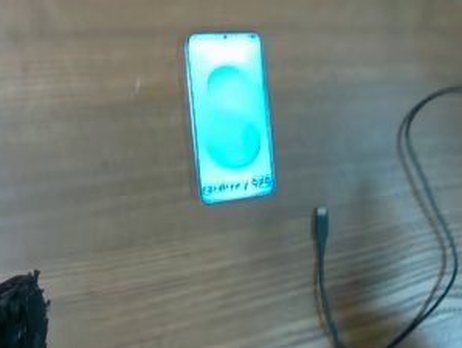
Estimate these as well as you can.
In this image, the depth of the phone at x=224, y=55 is roughly 45 cm.
A gripper closing on the phone at x=224, y=55 needs an opening of about 7 cm.
In the real world, the longest dimension of the phone at x=224, y=55 is about 15 cm.
